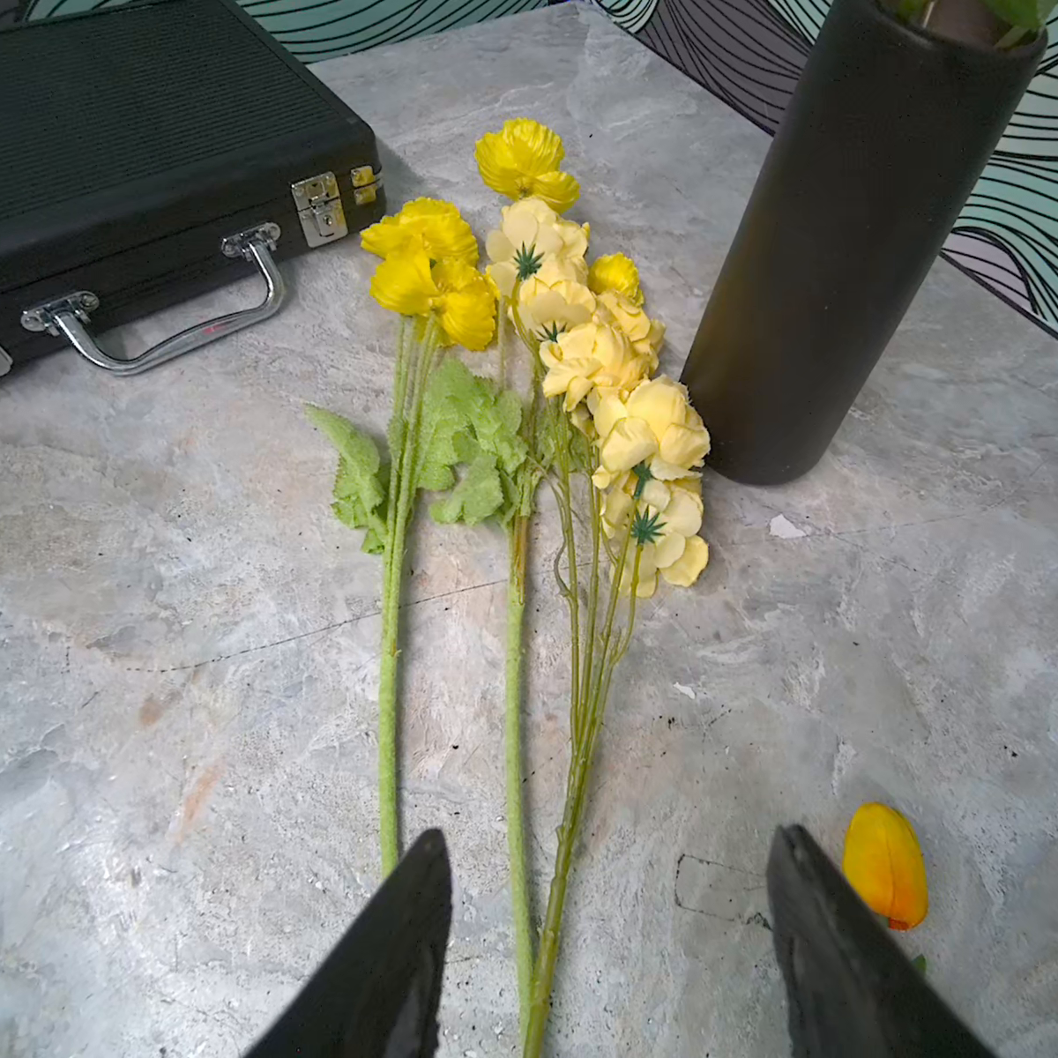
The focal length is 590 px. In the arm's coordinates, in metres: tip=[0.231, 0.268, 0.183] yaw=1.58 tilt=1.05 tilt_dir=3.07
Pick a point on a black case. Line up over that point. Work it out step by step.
Black case: pixel (17, 167)
Spot straight below the gripper: (536, 908)
Gap right in the image ≈ -0.302 m
Gap up in the image ≈ 0.307 m
Image right, in the arm's axes = (cos(yaw), sin(yaw)) = (cos(1.58), sin(1.58)) = (-0.009, 1.000)
Image up, in the arm's axes = (-sin(yaw), cos(yaw)) = (-1.000, -0.009)
Move = gap right × image right + gap up × image up = -0.302 × (-0.009, 1.000) + 0.307 × (-1.000, -0.009) = (-0.304, -0.305) m
New position = tip + move = (0.231, 0.268) + (-0.304, -0.305) = (-0.073, -0.037) m
Distance to move = √((-0.304)² + (-0.305)²) = 0.431 m
Already lined up (within 0.02 m)? 0.431 ≥ 0.02, so no
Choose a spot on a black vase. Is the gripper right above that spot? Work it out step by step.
Black vase: pixel (905, 100)
Spot straight below the gripper: (536, 908)
Gap right in the image ≈ 0.099 m
Gap up in the image ≈ 0.215 m
Image right, in the arm's axes = (cos(yaw), sin(yaw)) = (cos(1.58), sin(1.58)) = (-0.009, 1.000)
Image up, in the arm's axes = (-sin(yaw), cos(yaw)) = (-1.000, -0.009)
Move = gap right × image right + gap up × image up = 0.099 × (-0.009, 1.000) + 0.215 × (-1.000, -0.009) = (-0.216, 0.097) m
New position = tip + move = (0.231, 0.268) + (-0.216, 0.097) = (0.015, 0.365) m
Distance to move = √((-0.216)² + 0.097²) = 0.237 m
Lined up (within 0.02 m)? 0.237 ≥ 0.02, so no
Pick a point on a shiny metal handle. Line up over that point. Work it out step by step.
Shiny metal handle: pixel (64, 314)
Spot straight below the gripper: (536, 908)
Gap right in the image ≈ -0.272 m
Gap up in the image ≈ 0.248 m
Image right, in the arm's axes = (cos(yaw), sin(yaw)) = (cos(1.58), sin(1.58)) = (-0.009, 1.000)
Image up, in the arm's axes = (-sin(yaw), cos(yaw)) = (-1.000, -0.009)
Move = gap right × image right + gap up × image up = -0.272 × (-0.009, 1.000) + 0.248 × (-1.000, -0.009) = (-0.246, -0.274) m
New position = tip + move = (0.231, 0.268) + (-0.246, -0.274) = (-0.015, -0.006) m
Distance to move = √((-0.246)² + (-0.274)²) = 0.368 m
Already lined up (within 0.02 m)? 0.368 ≥ 0.02, so no
